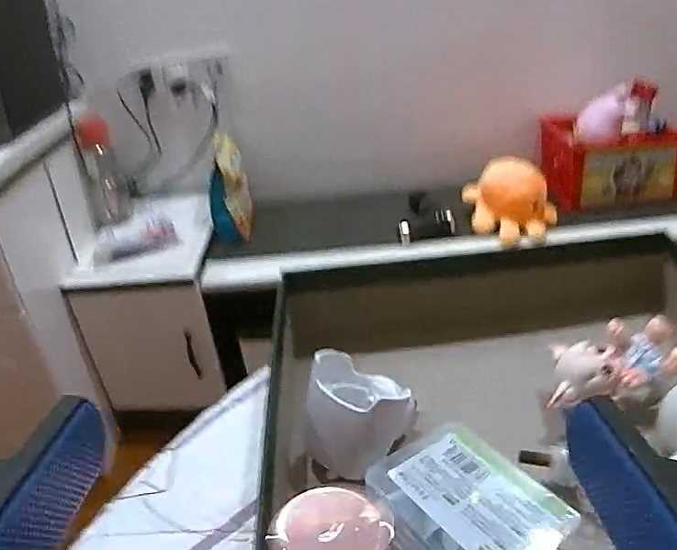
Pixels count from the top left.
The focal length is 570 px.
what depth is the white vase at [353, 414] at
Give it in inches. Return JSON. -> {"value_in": 10.3}
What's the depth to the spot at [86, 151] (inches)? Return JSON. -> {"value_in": 46.1}
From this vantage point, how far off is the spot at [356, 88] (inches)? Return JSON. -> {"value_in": 49.4}
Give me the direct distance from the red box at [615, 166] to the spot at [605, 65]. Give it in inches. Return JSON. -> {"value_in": 11.7}
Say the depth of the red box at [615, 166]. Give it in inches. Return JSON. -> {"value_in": 44.6}
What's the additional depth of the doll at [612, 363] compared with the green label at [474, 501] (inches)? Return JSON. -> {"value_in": 2.2}
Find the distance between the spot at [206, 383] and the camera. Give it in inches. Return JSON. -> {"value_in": 47.0}
